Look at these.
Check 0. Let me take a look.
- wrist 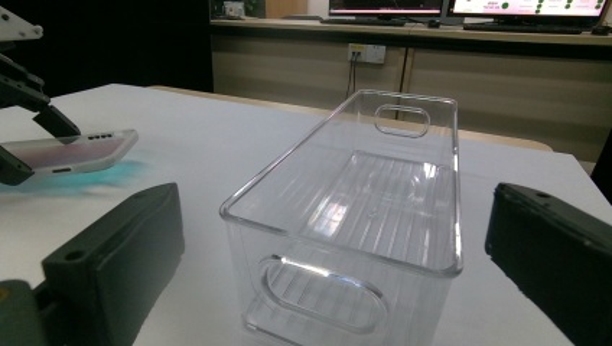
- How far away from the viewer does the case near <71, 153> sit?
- 306 mm.
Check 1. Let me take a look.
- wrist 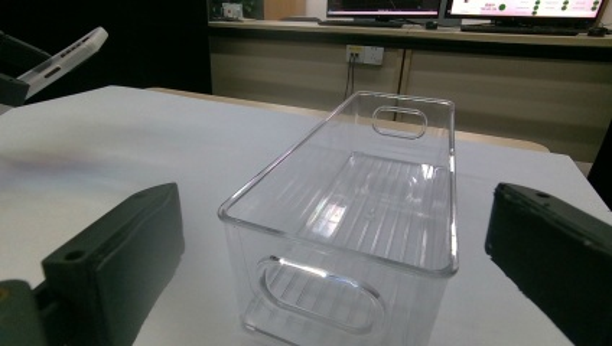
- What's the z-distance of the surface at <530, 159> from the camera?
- 365 mm.
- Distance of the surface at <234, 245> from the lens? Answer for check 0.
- 141 mm.
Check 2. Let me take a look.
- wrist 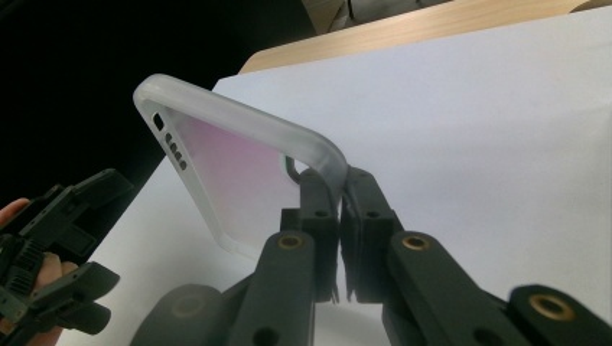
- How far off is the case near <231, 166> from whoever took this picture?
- 174 mm.
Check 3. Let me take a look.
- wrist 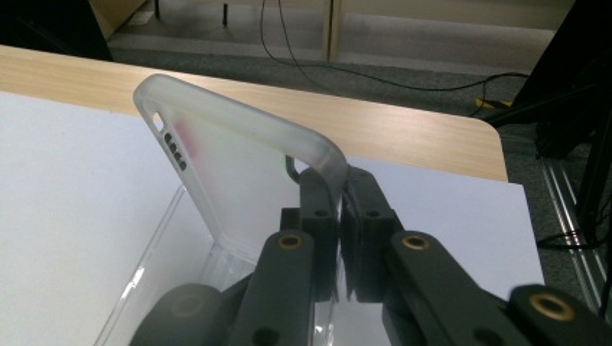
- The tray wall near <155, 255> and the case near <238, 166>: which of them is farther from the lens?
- The tray wall.
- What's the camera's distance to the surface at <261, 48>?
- 1607 mm.
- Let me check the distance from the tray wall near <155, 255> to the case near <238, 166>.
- 134 mm.
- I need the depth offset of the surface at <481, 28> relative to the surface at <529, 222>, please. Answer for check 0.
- 1247 mm.
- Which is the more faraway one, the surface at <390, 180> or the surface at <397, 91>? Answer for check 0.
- The surface at <397, 91>.
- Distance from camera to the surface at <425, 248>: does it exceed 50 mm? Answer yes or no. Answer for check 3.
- Yes.
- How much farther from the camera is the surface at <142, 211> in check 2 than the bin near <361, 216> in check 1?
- 212 mm.
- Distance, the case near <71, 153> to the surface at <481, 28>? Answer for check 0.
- 1533 mm.
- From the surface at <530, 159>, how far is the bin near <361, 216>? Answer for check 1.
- 247 mm.
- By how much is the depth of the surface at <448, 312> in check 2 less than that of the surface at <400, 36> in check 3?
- 1585 mm.
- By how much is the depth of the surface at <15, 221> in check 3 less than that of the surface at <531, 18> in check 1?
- 1154 mm.
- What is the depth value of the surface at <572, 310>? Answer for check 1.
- 65 mm.
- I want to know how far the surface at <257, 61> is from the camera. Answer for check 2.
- 620 mm.
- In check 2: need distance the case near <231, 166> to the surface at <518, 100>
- 229 mm.
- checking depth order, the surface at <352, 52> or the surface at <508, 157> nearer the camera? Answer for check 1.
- The surface at <508, 157>.
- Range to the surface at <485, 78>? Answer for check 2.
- 276 mm.
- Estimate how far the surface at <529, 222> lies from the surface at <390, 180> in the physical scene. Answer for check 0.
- 234 mm.
